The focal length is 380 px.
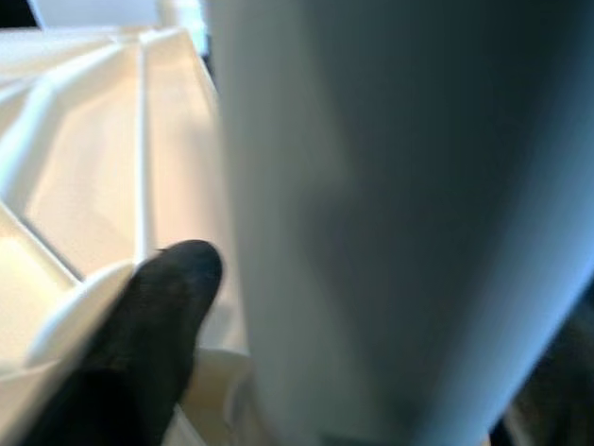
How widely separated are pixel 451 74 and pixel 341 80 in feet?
0.054

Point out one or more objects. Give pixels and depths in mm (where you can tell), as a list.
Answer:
- blurred white table leg (393,212): 53 mm
- tabletop underside (82,155)

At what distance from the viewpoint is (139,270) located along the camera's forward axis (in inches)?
2.83

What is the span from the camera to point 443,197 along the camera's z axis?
0.049 m

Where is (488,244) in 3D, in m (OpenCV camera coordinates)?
(0.026, 0.003, 0.051)

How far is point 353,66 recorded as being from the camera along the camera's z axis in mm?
54

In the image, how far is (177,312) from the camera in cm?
7.1

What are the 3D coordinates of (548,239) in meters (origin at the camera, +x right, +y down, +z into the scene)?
(0.033, 0.002, 0.050)

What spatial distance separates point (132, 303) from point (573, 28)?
0.239ft

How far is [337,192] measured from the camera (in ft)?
0.197

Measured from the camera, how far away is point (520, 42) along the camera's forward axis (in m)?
0.042

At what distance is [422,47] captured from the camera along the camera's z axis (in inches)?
1.83

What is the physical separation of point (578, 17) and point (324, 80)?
0.105ft

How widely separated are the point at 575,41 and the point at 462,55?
1.2 centimetres

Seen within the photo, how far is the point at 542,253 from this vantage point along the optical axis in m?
0.051
